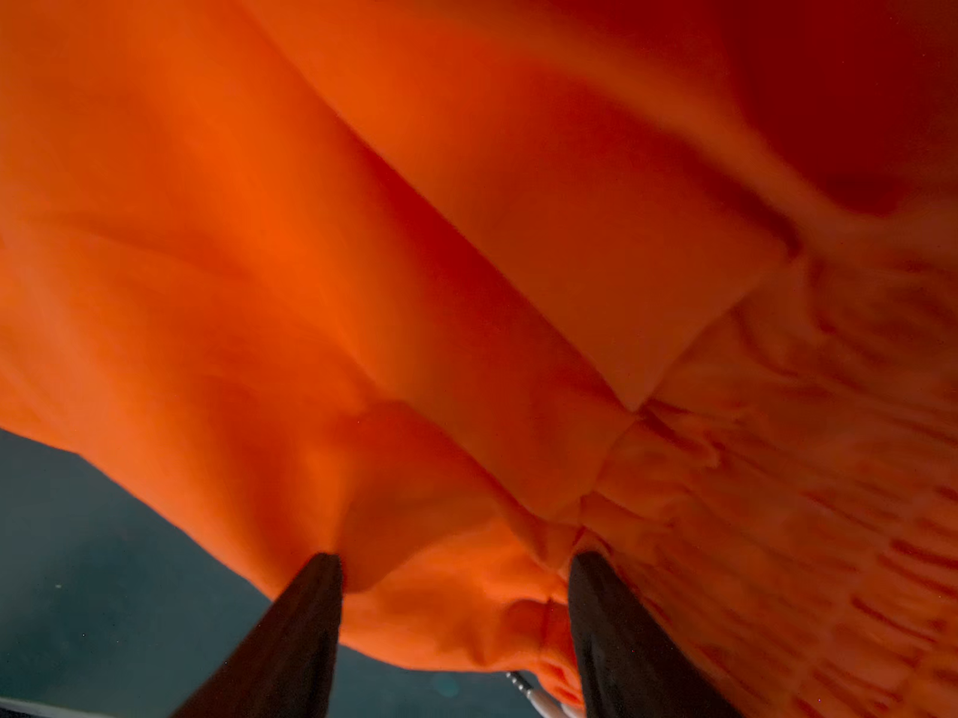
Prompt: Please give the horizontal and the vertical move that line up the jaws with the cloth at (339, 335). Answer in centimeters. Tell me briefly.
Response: 2.1 centimeters left and 5.3 centimeters up.

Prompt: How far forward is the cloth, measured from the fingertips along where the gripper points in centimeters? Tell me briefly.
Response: Roughly 1.6 centimeters.

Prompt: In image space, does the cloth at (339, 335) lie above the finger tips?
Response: Yes.

